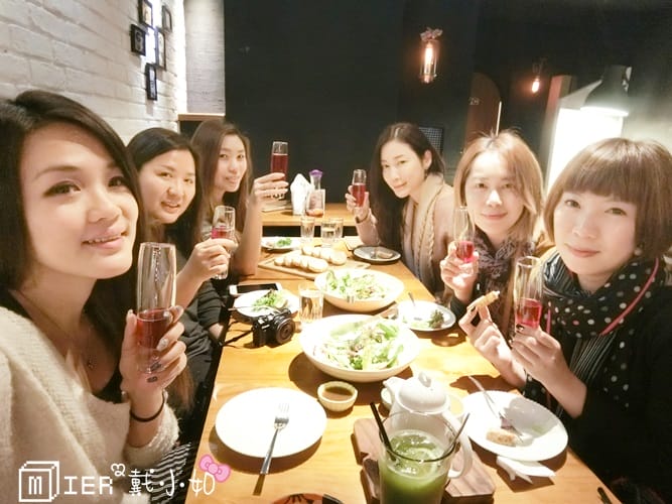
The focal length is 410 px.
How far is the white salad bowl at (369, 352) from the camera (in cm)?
95.1
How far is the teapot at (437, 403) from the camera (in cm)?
64.6
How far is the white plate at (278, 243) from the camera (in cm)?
190.3
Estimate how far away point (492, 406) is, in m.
0.794
